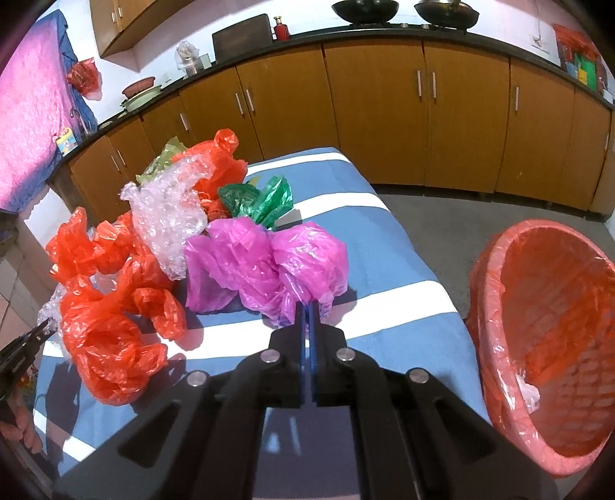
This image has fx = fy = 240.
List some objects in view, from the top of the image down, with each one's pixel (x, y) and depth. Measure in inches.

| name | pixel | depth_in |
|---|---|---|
| wooden cabinet | [378, 89] | 28.3 |
| wooden cabinet | [287, 94] | 32.5 |
| wooden cabinet | [467, 95] | 23.6 |
| wooden cabinet | [217, 102] | 35.6 |
| wooden cabinet | [168, 119] | 39.9 |
| wooden cabinet | [129, 142] | 39.3 |
| green plastic bag | [174, 147] | 9.6 |
| red plastic bag | [220, 150] | 6.8 |
| green plastic bag | [265, 206] | 8.2 |
| clear plastic bag | [166, 210] | 6.1 |
| red plastic bag | [167, 315] | 5.9 |

